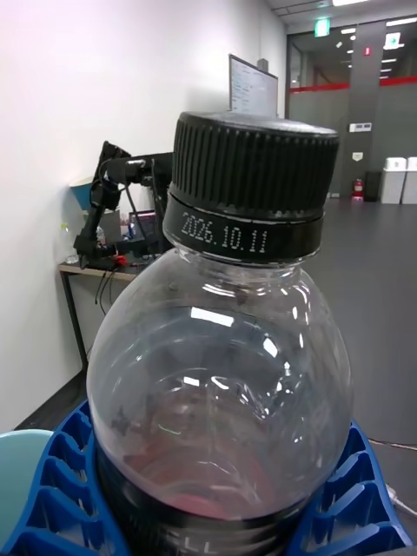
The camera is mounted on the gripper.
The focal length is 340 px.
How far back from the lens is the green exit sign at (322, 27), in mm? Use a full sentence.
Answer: Looking through the camera, the green exit sign at (322, 27) is about 5092 millimetres away.
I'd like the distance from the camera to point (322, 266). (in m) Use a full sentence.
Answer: In this image, the depth of point (322, 266) is roughly 3.313 metres.
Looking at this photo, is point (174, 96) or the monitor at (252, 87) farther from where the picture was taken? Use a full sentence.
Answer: Between point (174, 96) and the monitor at (252, 87), the more distant from the lens is the monitor at (252, 87).
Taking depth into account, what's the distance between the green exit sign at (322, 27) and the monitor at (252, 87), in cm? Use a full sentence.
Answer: The direct distance between the green exit sign at (322, 27) and the monitor at (252, 87) works out to 299.6 centimetres.
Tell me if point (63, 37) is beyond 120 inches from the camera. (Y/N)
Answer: N
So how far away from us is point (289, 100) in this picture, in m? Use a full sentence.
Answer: Along the camera's viewing axis, point (289, 100) is 5.806 metres out.
